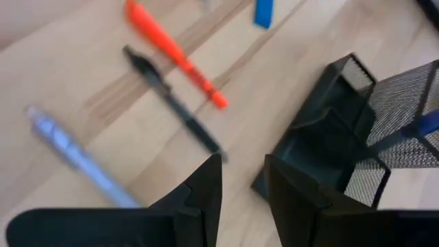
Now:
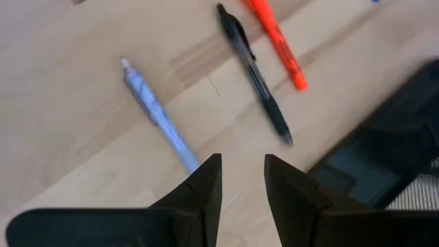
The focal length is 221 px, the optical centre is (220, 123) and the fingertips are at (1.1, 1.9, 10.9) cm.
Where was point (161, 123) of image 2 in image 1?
[81, 164]
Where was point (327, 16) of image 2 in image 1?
[229, 44]
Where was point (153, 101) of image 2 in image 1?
[69, 144]
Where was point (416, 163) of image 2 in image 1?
[349, 152]
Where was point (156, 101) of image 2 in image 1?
[72, 143]
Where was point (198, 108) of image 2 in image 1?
[122, 142]
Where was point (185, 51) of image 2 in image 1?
[99, 91]
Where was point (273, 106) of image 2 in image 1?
[200, 127]
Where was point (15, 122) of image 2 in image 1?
out of view
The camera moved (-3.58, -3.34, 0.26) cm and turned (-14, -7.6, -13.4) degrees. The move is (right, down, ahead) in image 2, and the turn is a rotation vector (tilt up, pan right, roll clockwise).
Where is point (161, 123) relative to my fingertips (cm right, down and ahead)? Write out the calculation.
In image 1: (81, 164)
Lens distortion: small
Without the rotation = (81, 164) rotated by (14, 7.6, 13.4) degrees = (119, 81)
Disparity in x = 119 - 161 = -42 px
Pixels from centre = 119 - 220 = -101 px
Depth = (focal length · move right - pixels from centre · move ahead) / disparity = (221 · (-3.58) - (-101) · 0.26) / (-42) = (-791.18 - (-26.26)) / (-42) = -764.92 / (-42) = 18.2 cm
Right of the camera = (x - centre x) · depth / focal length = (161 - 220) · 18.2 / 221 = -4.9 cm
Down from the camera = (y - centre y) · depth / focal length = (123 - 123) · 18.2 / 221 = 0.0 cm
From the fingertips = (right, down, depth) - fingertips = (-4.9, 0.0, 18.2) - (1.1, 1.9, 10.9) = (-6.0, -1.9, 7.3) cm
Between the fingers? no
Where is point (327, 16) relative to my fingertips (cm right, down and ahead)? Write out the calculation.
In image 1: (229, 44)
Lens distortion: small
Without the rotation = (229, 44) rotated by (14, 7.6, 13.4) degrees = (290, -17)
Disparity in x = 290 - 327 = -37 px
Pixels from centre = 290 - 220 = 70 px
Depth = (focal length · move right - pixels from centre · move ahead) / disparity = (221 · (-3.58) - 70 · 0.26) / (-37) = (-791.18 - 18.2) / (-37) = -809.38 / (-37) = 21.9 cm
Right of the camera ≈ 10.7 cm
Down from the camera ≈ -10.8 cm
From the fingertips = (right, down, depth) - fingertips = (10.7, -10.8, 21.9) - (1.1, 1.9, 10.9) = (9.6, -12.7, 11.0) cm
Between the fingers? no
